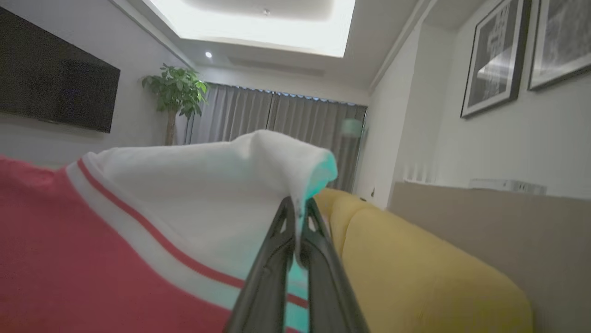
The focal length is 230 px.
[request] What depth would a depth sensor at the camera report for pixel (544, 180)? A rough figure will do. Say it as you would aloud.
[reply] thirty-three inches
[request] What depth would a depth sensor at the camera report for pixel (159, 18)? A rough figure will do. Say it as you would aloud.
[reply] one hundred five inches
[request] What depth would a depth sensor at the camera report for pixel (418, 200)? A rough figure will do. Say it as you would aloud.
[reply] fifty-two inches
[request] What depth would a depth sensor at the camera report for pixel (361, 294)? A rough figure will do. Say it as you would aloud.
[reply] thirty-five inches
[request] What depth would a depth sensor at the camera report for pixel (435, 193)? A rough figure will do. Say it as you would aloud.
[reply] forty-four inches
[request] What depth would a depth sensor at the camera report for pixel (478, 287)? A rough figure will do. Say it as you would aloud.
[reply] twenty-one inches
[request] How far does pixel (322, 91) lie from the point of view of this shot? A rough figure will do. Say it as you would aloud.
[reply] one hundred forty-seven inches
